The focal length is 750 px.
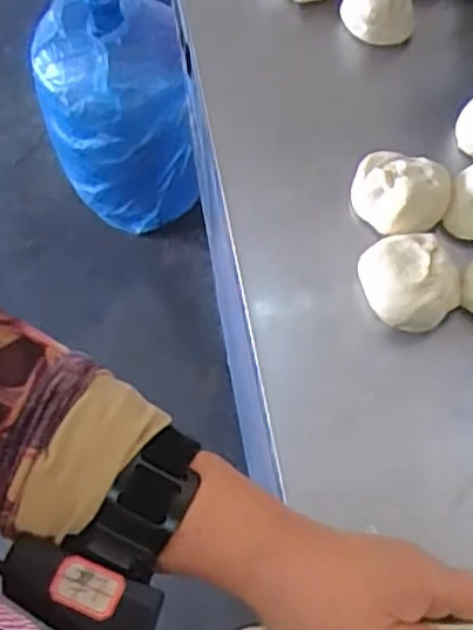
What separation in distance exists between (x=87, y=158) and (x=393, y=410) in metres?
0.99

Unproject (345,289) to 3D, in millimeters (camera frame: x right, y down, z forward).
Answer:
(92, -22, 621)

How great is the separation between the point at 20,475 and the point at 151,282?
126.3 centimetres

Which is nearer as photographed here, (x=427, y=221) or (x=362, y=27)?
(x=427, y=221)

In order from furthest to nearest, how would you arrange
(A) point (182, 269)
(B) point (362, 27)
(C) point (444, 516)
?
1. (A) point (182, 269)
2. (B) point (362, 27)
3. (C) point (444, 516)

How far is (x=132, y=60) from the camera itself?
3.888ft

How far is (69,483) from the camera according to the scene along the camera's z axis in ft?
1.08

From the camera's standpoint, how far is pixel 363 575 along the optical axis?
0.33 m

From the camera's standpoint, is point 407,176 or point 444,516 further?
point 407,176

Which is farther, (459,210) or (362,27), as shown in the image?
(362,27)

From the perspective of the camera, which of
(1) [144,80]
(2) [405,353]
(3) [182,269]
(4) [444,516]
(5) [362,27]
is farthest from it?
(3) [182,269]

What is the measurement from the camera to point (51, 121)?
1.37 m

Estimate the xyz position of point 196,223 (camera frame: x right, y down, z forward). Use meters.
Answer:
(-0.085, -0.200, 1.648)

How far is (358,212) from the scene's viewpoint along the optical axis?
623 mm

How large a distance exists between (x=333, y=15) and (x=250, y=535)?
0.57 m

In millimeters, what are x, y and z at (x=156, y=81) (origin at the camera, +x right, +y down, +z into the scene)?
(-125, -371, 1207)

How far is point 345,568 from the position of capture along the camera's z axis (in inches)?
12.90

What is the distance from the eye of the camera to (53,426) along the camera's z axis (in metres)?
0.33

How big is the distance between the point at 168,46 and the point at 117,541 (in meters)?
1.00

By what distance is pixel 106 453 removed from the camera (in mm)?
333

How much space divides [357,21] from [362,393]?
0.36 m

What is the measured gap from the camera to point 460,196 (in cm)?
60.5

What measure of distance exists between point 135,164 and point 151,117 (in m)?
0.10
